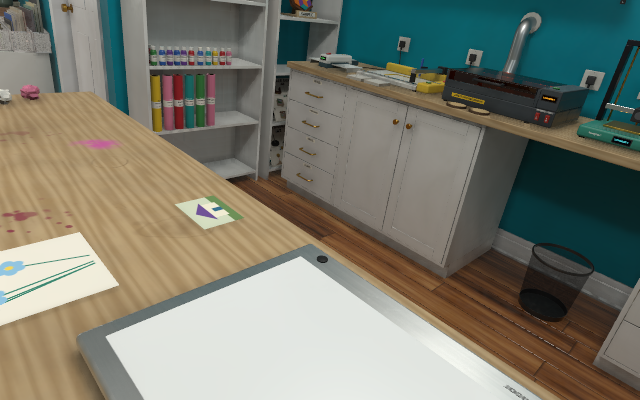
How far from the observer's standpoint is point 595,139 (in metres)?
1.545

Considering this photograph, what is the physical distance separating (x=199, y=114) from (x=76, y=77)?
4.384 feet

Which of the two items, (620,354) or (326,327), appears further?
(620,354)

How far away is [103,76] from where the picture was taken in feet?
7.906

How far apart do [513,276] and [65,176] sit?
2.172m

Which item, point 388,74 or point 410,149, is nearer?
point 410,149

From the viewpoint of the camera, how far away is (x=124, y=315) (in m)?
0.466

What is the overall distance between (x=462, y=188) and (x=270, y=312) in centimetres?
159.9

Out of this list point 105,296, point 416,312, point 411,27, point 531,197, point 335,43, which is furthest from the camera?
point 335,43

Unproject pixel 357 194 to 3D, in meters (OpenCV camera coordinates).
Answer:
(0.216, -0.032, 2.378)

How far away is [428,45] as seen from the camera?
2.523 metres

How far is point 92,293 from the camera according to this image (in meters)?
0.490

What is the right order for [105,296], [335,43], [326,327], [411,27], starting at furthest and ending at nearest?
[335,43]
[411,27]
[105,296]
[326,327]

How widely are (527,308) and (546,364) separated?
13.09 inches

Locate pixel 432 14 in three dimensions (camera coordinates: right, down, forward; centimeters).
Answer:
(67.0, -110.4, 246.2)

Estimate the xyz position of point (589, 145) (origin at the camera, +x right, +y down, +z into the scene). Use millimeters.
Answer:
(970, -196, 1488)

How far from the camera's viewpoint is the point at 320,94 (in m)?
2.417

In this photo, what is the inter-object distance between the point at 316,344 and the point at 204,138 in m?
2.625

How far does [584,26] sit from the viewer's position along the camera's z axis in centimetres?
193.8

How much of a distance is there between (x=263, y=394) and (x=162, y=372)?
95 millimetres

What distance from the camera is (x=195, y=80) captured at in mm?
2654

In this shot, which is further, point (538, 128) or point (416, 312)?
point (538, 128)

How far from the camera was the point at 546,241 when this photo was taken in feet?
7.460
